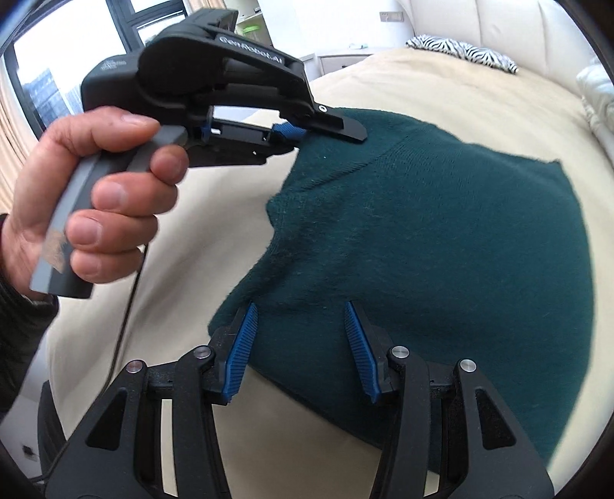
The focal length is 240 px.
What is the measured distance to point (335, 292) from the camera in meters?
0.118

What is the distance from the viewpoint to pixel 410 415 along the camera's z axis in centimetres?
4.8

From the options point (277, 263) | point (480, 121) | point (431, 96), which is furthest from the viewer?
point (431, 96)

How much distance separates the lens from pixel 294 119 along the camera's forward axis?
13.2cm

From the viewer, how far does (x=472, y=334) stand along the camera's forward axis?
0.294 feet

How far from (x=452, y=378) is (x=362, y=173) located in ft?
0.388

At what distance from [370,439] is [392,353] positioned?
46mm

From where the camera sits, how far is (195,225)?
18.3cm

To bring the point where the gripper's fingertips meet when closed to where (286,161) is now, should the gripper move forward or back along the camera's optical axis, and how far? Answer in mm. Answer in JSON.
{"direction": "forward", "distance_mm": 84}

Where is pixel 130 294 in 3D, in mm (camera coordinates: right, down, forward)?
(-137, 37, 150)

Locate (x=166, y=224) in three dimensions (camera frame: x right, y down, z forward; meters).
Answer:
(-0.129, -0.022, 0.196)

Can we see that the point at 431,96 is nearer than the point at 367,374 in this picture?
No

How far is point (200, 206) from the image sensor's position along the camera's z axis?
199 millimetres

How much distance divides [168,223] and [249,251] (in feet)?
0.341

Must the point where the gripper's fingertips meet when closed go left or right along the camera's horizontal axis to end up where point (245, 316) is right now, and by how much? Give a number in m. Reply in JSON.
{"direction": "left", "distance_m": 0.027}

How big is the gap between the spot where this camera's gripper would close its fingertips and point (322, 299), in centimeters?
1.7

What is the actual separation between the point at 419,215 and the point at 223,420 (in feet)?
0.485

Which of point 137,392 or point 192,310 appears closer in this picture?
point 137,392

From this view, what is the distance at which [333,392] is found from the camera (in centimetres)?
9.6

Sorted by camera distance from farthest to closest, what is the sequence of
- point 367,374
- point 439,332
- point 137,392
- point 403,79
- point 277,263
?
point 403,79, point 277,263, point 439,332, point 367,374, point 137,392

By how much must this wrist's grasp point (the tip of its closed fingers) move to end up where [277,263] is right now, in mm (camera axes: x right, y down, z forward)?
(-15, -28, -3)

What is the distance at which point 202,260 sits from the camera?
0.156 meters

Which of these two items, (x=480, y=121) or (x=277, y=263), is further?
(x=480, y=121)

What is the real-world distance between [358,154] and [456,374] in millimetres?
132

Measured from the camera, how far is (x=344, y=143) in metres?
0.144

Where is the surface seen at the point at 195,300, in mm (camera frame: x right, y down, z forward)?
(-68, 33, 137)

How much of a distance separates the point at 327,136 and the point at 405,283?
0.104m
